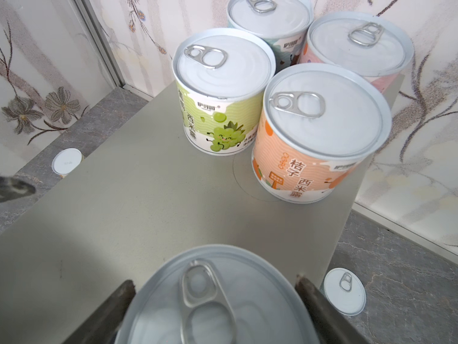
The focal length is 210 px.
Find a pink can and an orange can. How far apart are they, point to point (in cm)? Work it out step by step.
Pink can: at (355, 41), depth ~ 15.9 cm
Orange can: at (325, 120), depth ~ 12.5 cm
Difference in the image plane ~ 7.8 cm
Depth difference = 15.9 - 12.5 = 3.4 cm
Total distance = sqrt(difference in the image plane**2 + depth difference**2) = sqrt(7.8**2 + 3.4**2) = 8.5 cm
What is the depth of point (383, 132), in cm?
11.7
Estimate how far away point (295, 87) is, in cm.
13.7
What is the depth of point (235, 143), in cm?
17.6
